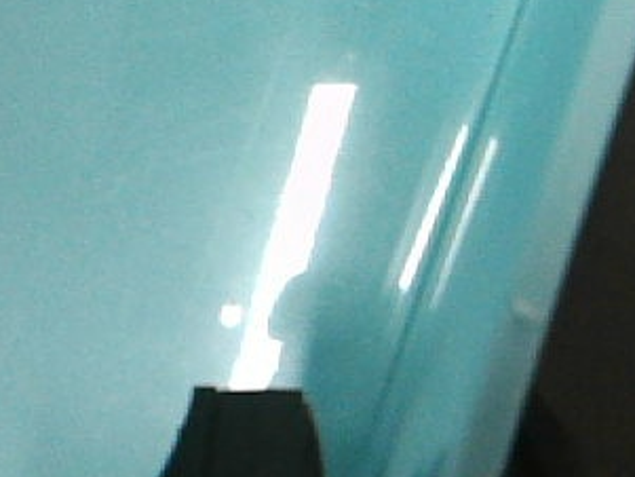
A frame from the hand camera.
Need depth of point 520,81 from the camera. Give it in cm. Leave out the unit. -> 15.8
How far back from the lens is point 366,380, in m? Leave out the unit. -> 0.164
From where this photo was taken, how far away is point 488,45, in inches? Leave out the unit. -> 6.4
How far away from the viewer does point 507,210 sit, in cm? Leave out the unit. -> 14.7
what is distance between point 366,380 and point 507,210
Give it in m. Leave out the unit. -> 0.037
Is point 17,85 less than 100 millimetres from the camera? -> nope
